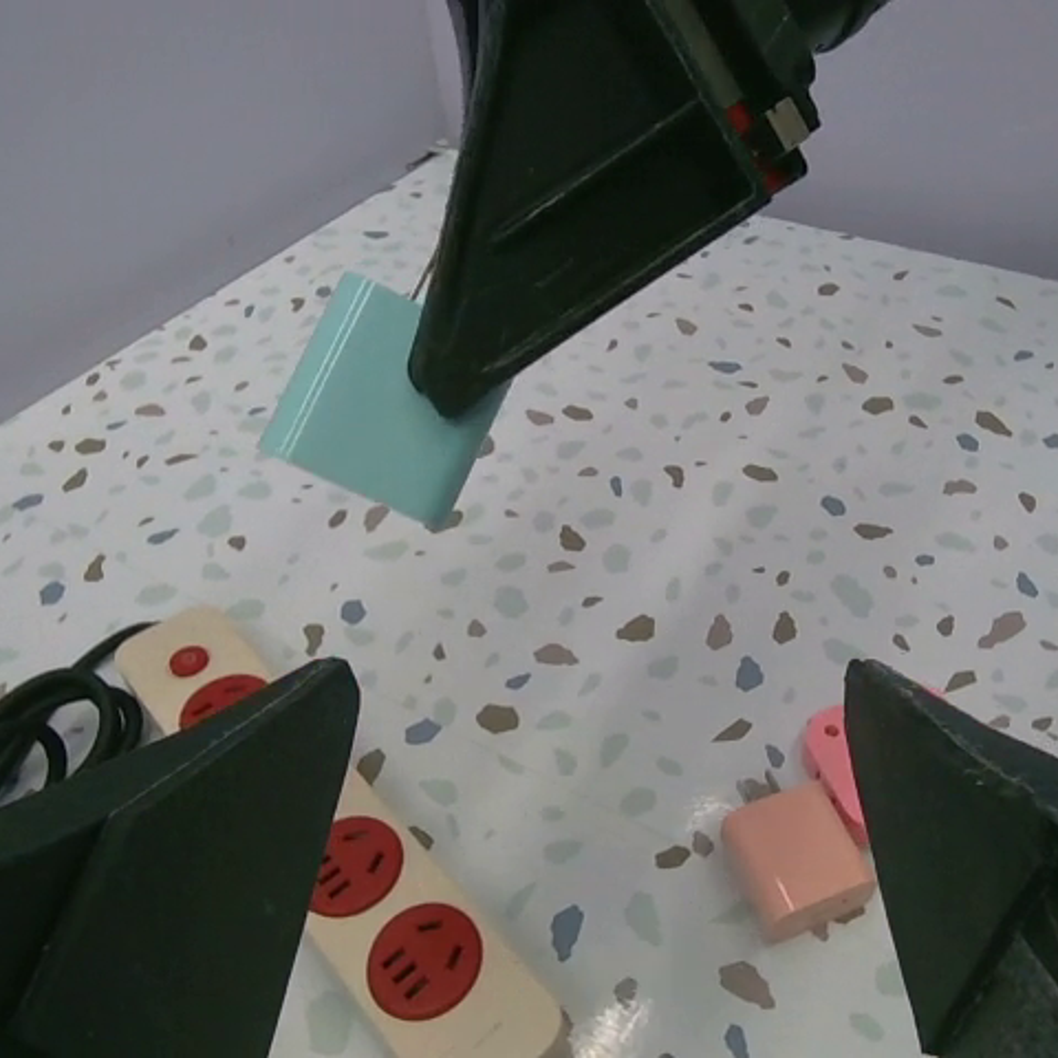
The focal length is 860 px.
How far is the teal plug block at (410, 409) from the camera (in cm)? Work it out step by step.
Physical size ≈ 4.0 cm
Edge pixels: (302, 360), (480, 441)
Size in the image = sqrt((480 - 302)^2 + (441 - 360)^2) = 196 px
Distance = focal length * physical size / size in the image = 860 * 4.0 / 196 = 17.6 cm
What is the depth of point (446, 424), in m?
0.183
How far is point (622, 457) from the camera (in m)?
0.496
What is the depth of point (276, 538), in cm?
45.4
